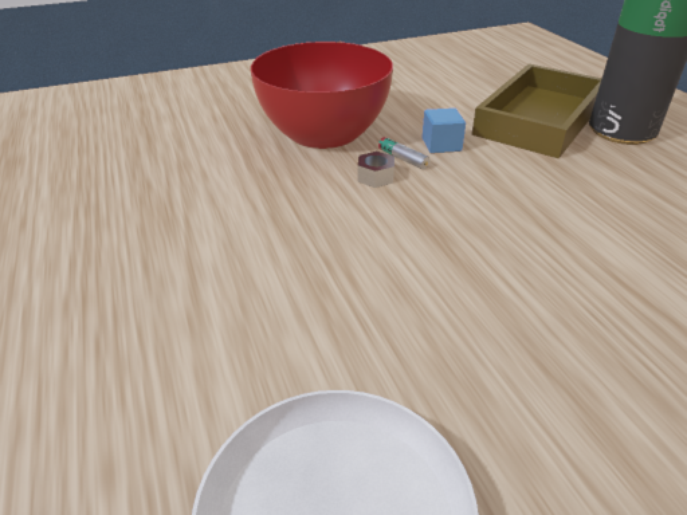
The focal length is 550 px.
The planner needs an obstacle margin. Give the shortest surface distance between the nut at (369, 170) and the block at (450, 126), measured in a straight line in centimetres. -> 4.1 cm
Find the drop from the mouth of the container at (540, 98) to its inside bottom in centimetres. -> 1.9 cm
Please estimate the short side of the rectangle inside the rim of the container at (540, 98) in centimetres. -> 6.1 cm
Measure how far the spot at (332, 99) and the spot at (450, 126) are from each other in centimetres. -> 9.4 cm
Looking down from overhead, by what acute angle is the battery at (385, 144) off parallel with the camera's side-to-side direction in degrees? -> 47 deg
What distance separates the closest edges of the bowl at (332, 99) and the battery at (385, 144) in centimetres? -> 1.4 cm
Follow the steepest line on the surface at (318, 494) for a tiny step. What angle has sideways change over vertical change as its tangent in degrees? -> 90 deg
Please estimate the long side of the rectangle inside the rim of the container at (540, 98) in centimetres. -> 10.8 cm
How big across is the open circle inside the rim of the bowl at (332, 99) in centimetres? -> 10.7 cm
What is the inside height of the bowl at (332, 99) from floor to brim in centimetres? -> 5.4 cm
